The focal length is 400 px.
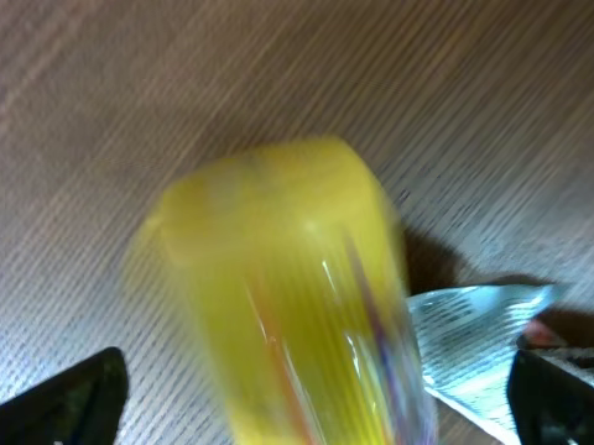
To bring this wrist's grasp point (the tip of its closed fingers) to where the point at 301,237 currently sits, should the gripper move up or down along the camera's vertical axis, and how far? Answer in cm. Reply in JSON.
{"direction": "up", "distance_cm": 3.0}

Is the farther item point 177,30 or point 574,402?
point 177,30

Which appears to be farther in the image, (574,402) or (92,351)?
(92,351)

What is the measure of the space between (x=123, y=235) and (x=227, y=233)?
0.040 m

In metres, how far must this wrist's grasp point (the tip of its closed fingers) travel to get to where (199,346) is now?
0.068

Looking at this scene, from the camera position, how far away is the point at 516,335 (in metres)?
0.152

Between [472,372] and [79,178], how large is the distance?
155mm

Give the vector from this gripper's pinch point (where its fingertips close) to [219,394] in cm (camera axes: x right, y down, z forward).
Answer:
(-3.4, 3.0, 5.7)

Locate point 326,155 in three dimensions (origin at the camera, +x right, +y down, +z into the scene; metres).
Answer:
(0.010, -0.023, 0.138)

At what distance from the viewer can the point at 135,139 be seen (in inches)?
5.42

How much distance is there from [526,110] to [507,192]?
0.033m

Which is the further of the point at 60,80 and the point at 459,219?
the point at 459,219

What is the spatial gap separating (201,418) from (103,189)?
0.091 m

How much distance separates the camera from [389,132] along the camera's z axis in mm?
147

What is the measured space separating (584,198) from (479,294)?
0.208 ft

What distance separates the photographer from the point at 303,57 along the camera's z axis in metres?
0.140

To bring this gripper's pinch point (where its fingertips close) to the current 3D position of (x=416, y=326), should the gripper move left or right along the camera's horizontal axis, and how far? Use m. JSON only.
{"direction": "right", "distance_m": 0.040}

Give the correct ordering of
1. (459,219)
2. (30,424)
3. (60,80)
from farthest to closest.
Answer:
1. (459,219)
2. (60,80)
3. (30,424)

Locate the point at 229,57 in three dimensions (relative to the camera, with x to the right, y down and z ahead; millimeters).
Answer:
(-23, -56, 138)

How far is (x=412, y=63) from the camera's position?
0.145 metres

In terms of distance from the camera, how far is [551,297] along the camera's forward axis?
0.539 feet

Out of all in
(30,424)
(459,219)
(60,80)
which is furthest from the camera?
(459,219)

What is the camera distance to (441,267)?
15.6 centimetres

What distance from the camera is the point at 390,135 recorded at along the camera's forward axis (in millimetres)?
148

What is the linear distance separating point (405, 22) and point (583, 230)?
0.114 meters

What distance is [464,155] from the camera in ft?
0.501

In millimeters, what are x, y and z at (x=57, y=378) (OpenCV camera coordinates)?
(-45, 29, 77)
